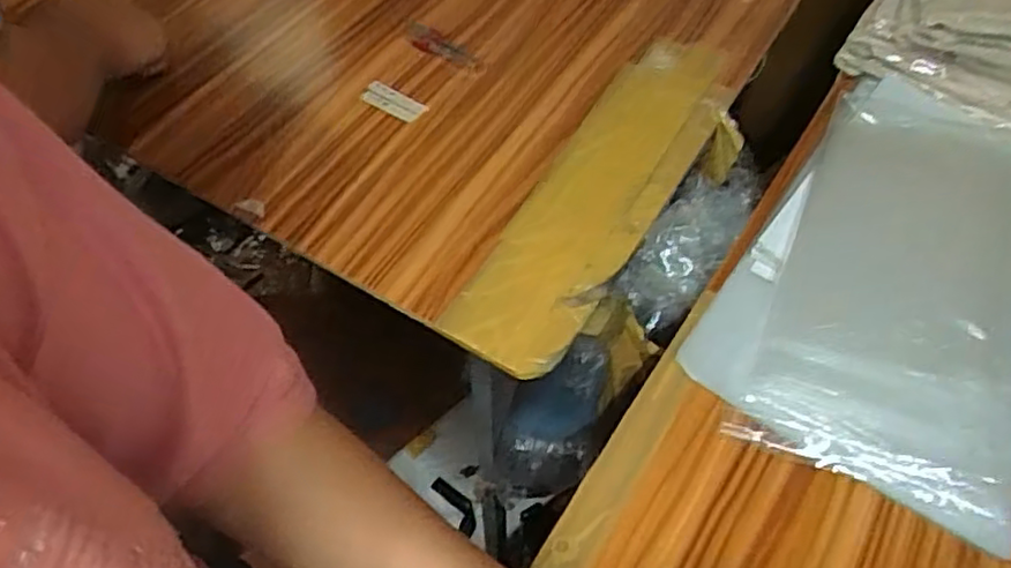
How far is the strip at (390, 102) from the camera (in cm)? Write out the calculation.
Edges: (365, 87), (421, 116)
Physical span ≈ 5.7 cm
Span in the image = sqrt((421 - 365)^2 + (116 - 87)^2) = 63 px
Focal length ≈ 750 px
Depth = focal length * physical span / span in the image = 750 * 5.7 / 63 = 67.9 cm
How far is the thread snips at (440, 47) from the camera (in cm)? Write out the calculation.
Edges: (406, 33), (483, 65)
Physical span ≈ 8.1 cm
Span in the image = sqrt((483 - 406)^2 + (65 - 33)^2) = 83 px
Depth = focal length * physical span / span in the image = 750 * 8.1 / 83 = 73.2 cm
